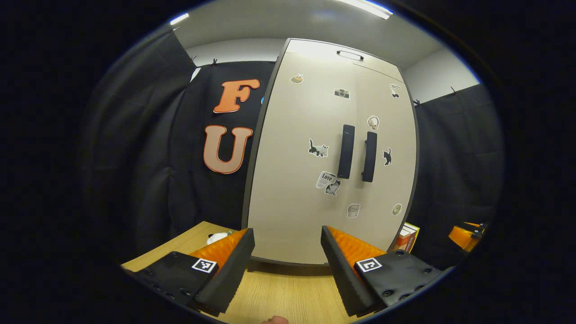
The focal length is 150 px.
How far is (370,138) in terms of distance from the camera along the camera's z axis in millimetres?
336

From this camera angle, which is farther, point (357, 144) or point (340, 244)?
point (357, 144)

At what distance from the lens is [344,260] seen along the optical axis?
3.05 inches

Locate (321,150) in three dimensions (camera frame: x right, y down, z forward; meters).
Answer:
(0.089, -0.041, 0.361)

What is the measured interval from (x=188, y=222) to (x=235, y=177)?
57.5 cm

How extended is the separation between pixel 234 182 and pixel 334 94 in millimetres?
787

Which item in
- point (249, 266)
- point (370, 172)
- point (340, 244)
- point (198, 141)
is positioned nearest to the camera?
point (340, 244)

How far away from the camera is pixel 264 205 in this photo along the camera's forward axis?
0.364 metres

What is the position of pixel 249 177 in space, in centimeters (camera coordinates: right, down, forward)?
(-9.7, 3.8, 36.5)

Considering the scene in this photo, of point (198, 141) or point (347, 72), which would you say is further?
point (198, 141)

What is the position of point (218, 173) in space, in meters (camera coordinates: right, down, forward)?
(-0.453, 0.058, 0.863)

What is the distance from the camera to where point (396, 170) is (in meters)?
0.372

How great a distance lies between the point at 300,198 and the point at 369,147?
0.782ft

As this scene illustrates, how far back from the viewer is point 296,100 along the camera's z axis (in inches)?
14.40

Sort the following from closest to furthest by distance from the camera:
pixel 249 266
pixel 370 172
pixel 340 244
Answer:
pixel 340 244
pixel 370 172
pixel 249 266

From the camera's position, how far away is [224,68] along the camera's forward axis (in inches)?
34.54

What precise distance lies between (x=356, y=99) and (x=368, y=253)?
1.458 ft

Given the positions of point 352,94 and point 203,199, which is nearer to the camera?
point 352,94

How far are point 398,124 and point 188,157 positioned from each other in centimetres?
117.9

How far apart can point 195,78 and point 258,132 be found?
109.3 cm

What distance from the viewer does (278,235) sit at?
0.365 metres

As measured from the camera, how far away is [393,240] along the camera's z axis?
34.5 centimetres

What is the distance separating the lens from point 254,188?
0.363 metres
